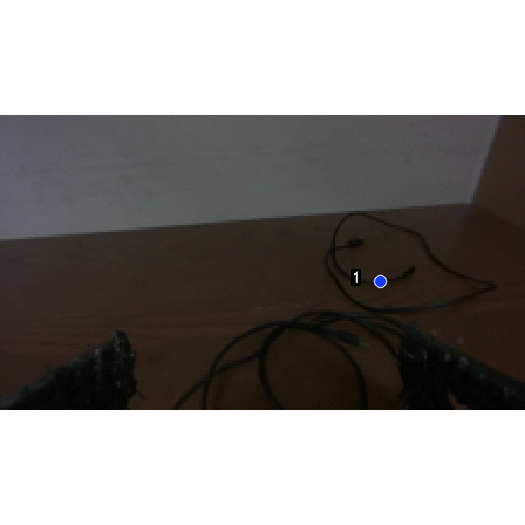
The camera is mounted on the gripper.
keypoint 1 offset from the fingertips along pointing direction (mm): 274
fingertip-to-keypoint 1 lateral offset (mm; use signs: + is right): +176
